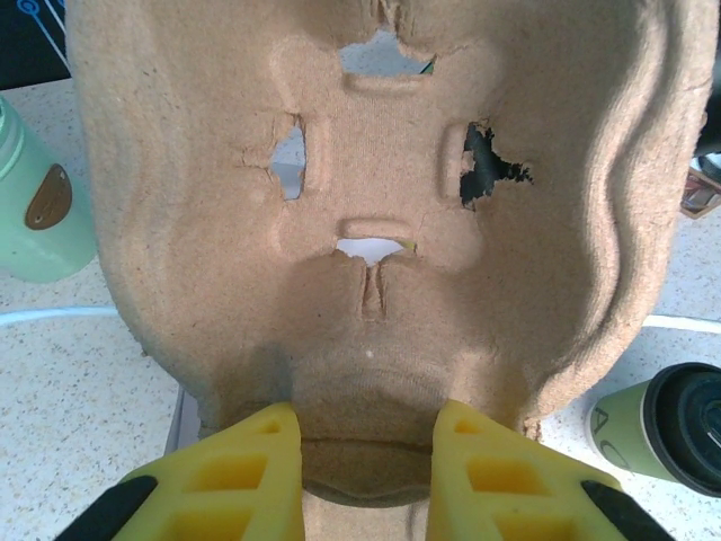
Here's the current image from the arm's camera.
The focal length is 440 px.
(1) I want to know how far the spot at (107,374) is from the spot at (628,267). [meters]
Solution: About 0.425 m
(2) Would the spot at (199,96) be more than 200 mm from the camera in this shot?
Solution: Nope
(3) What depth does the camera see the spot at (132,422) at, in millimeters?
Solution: About 376 mm
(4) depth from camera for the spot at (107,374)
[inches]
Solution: About 15.3 in
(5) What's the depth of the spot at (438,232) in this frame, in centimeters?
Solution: About 11.2 cm
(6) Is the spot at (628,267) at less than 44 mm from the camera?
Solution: Nope
